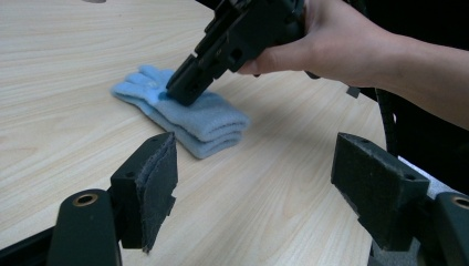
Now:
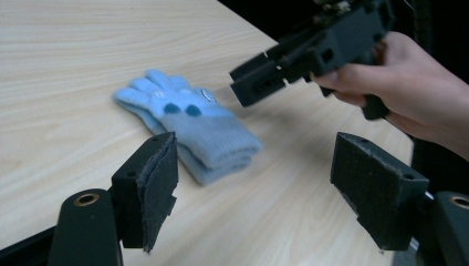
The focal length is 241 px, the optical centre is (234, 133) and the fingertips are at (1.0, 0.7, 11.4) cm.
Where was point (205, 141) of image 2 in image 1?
[196, 118]
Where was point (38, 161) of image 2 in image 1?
[51, 146]
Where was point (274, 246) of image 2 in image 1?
[268, 205]
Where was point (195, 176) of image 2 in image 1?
[191, 151]
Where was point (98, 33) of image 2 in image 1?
[92, 39]
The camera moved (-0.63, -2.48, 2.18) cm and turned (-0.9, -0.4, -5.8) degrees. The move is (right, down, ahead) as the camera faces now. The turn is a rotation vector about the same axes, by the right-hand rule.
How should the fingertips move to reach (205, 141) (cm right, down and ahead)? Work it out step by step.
Same point in image 1: (196, 118)
Lens distortion: small
With the camera's turn undone = (196, 118) rotated by (0.9, 0.4, 5.8) degrees = (200, 111)
Parallax in y = 111 - 141 = -30 px
Pixels from centre = 111 - 133 = -22 px
Depth = (focal length * move down - pixels from centre * move ahead) / parallax = (241 * (-2.48) - (-22) * 2.18) / (-30) = (-597.68 - (-47.96)) / (-30) = -549.72 / (-30) = 18.3 cm
Right of the camera = (x - centre x) * depth / focal length = (205 - 234) * 18.3 / 241 = -2.2 cm
Down from the camera = (y - centre y) * depth / focal length = (141 - 133) * 18.3 / 241 = 0.6 cm
From the fingertips = (right, down, depth) - fingertips = (-2.2, 0.6, 18.3) - (1.0, 0.7, 11.4) = (-3.2, -0.1, 6.9) cm
Between the fingers? no
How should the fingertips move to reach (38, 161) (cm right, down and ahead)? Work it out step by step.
Same point in image 1: (51, 146)
Lens distortion: small
With the camera's turn undone = (51, 146) rotated by (0.9, 0.4, 5.8) degrees = (53, 124)
Parallax in y = 124 - 161 = -37 px
Pixels from centre = 124 - 133 = -9 px
Depth = (focal length * move down - pixels from centre * move ahead) / parallax = (241 * (-2.48) - (-9) * 2.18) / (-37) = (-597.68 - (-19.62)) / (-37) = -578.06 / (-37) = 15.6 cm
Right of the camera ≈ -12.9 cm
Down from the camera ≈ 1.8 cm
From the fingertips = (right, down, depth) - fingertips = (-12.9, 1.8, 15.6) - (1.0, 0.7, 11.4) = (-13.9, 1.1, 4.2) cm
Between the fingers? no
